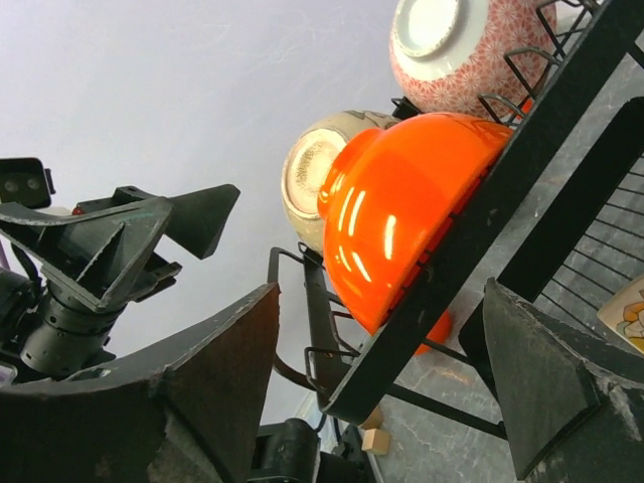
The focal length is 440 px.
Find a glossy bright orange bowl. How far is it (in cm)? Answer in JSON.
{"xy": [410, 168], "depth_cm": 16.7}
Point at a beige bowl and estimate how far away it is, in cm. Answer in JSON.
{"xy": [323, 140], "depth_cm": 27.6}
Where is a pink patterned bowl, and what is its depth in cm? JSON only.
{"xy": [454, 35], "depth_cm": 25.1}
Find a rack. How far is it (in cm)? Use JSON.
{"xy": [637, 160], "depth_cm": 43.9}
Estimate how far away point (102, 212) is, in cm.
28.5
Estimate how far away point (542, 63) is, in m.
0.265
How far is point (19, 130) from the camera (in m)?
0.634
